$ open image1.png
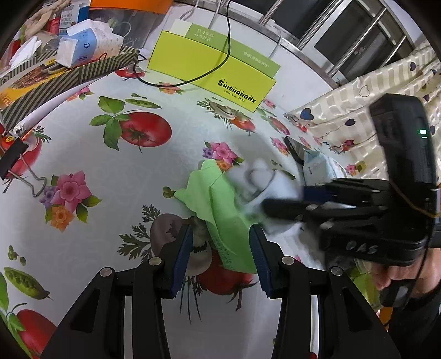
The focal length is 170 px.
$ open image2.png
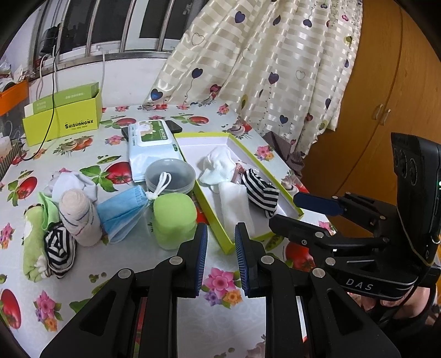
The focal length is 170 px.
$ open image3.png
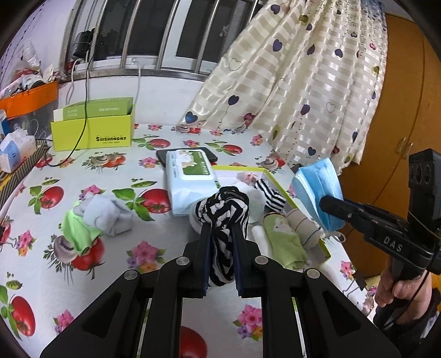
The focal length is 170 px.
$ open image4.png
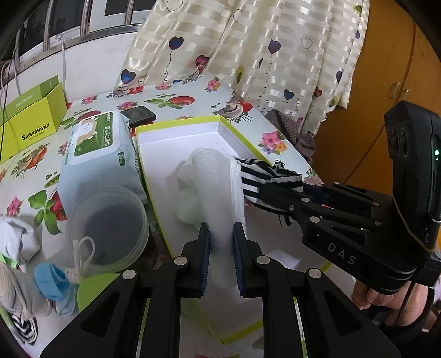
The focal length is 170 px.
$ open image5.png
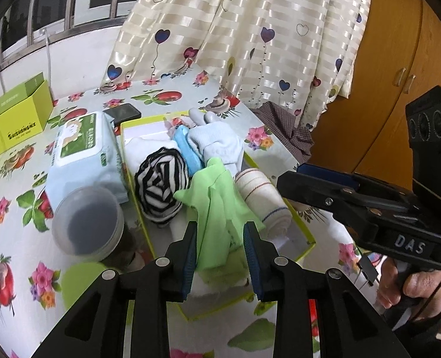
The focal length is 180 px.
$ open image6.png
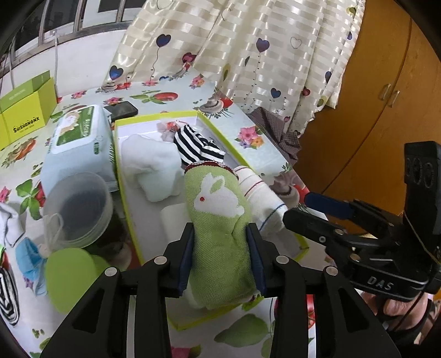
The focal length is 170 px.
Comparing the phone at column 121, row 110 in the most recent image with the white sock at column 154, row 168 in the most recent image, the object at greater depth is the phone.
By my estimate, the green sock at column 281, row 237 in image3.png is 235 mm from the camera.
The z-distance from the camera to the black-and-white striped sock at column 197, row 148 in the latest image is 215 mm.
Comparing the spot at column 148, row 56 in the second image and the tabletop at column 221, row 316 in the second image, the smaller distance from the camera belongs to the tabletop at column 221, row 316 in the second image.
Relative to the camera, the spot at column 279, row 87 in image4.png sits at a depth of 615 mm.
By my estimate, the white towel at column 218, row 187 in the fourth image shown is 116 mm from the camera.
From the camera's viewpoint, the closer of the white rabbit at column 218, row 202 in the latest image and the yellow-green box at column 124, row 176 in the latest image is the white rabbit.
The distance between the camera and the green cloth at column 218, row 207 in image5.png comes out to 145 mm.
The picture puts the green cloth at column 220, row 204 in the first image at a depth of 142 mm.
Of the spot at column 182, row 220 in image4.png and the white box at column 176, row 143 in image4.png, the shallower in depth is the spot at column 182, row 220 in image4.png.
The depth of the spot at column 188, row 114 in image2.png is 576 mm.
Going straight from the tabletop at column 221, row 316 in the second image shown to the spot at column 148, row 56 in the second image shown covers 721 mm.
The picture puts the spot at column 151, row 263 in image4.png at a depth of 140 mm.
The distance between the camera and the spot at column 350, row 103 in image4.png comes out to 593 mm.
